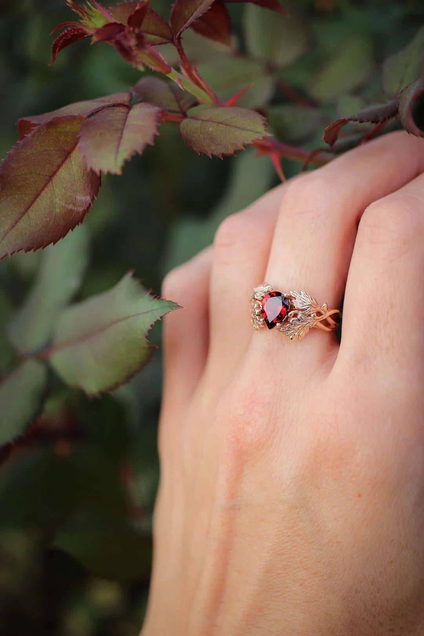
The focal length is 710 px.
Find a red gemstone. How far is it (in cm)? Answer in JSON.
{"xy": [275, 308], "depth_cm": 15.4}
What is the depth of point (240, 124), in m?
0.13
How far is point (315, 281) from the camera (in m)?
0.16
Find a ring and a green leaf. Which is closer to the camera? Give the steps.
Ring: at (290, 312), depth ~ 15.2 cm
Green leaf: at (106, 336), depth ~ 17.3 cm
Comparison: 15.2 < 17.3
Answer: ring
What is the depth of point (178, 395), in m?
0.20
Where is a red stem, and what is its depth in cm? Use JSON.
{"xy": [290, 151], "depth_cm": 16.7}
